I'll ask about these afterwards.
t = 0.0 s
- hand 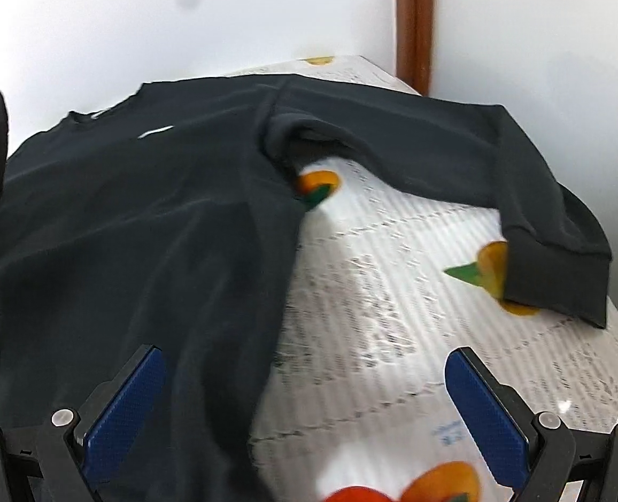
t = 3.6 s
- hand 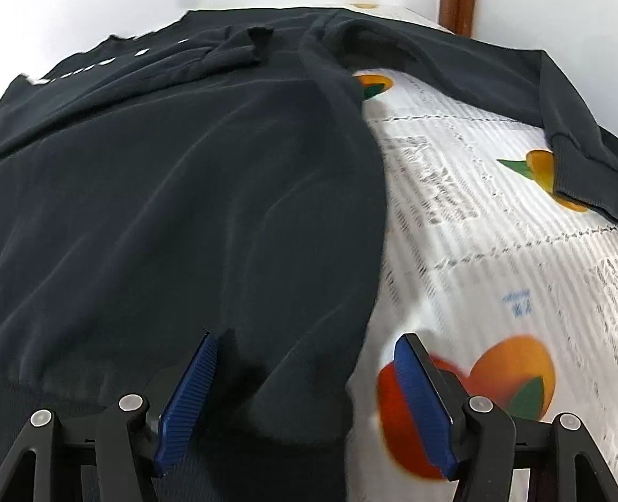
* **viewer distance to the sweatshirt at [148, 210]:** 0.152 m
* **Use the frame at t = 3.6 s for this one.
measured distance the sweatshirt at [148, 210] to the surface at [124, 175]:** 0.048 m
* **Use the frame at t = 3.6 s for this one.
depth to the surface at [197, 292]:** 0.134 m
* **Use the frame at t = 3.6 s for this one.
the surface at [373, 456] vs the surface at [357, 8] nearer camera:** the surface at [373, 456]
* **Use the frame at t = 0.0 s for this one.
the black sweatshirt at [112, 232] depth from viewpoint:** 0.221 m
